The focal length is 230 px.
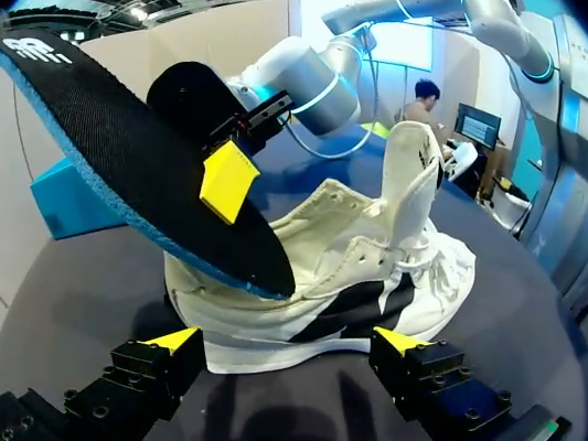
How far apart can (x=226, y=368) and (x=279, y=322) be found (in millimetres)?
75

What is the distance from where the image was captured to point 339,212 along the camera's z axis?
16.8cm

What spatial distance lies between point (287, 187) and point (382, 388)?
35.5 cm

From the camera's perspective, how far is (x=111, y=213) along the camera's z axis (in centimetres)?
31.6

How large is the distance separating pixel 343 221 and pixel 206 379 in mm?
169

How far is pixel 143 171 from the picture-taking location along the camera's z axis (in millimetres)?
65

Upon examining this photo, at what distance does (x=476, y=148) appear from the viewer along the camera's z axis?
6.126 ft

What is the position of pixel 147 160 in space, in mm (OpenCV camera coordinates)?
(-52, -23, 70)

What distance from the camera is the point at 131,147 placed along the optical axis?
0.064 metres

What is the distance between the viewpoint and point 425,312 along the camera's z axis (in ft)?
0.499

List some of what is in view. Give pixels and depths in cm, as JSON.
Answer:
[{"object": "insole", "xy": [136, 160], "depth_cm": 6.3}, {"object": "shoe", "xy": [324, 292], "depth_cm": 12.2}]

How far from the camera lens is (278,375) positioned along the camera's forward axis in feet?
0.512

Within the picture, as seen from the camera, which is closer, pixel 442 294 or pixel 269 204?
pixel 442 294

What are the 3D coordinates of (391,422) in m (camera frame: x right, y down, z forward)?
(0.076, 0.151, 0.115)

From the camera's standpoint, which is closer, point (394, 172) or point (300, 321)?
point (300, 321)

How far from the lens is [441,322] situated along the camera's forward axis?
0.526 ft

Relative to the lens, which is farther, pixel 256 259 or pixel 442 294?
pixel 442 294

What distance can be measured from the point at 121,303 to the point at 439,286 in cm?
32.3
